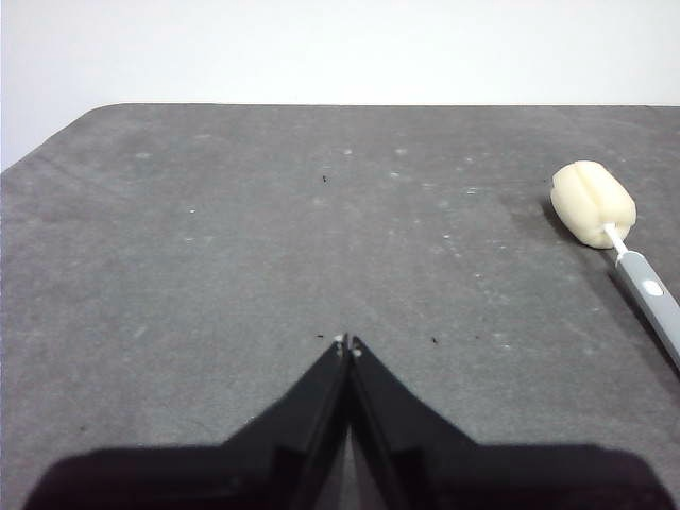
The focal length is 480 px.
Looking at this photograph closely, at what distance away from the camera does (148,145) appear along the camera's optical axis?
0.569 meters

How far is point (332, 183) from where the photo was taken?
1.606 ft

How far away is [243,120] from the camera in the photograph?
0.649m

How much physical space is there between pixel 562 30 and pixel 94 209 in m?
0.626

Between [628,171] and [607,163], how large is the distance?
26 millimetres

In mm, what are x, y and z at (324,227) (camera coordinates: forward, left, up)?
(415, 20, 24)

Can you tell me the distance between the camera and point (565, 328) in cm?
31.5

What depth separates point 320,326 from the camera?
1.018 feet

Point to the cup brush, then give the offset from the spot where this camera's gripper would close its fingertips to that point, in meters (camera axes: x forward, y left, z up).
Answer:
[611, 218], offset (0.244, -0.205, 0.056)

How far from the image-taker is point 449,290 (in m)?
0.345

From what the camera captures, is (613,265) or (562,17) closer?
(613,265)

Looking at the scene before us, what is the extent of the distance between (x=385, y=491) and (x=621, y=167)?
1.847 feet

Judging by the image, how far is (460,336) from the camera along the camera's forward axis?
30.6cm

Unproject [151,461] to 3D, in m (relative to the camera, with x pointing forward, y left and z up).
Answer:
(0.055, 0.022, -0.024)

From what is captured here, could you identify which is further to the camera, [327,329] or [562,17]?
[562,17]

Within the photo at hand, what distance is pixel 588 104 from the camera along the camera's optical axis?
0.722 m

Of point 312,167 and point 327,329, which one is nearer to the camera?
point 327,329

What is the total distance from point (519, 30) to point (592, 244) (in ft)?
1.313
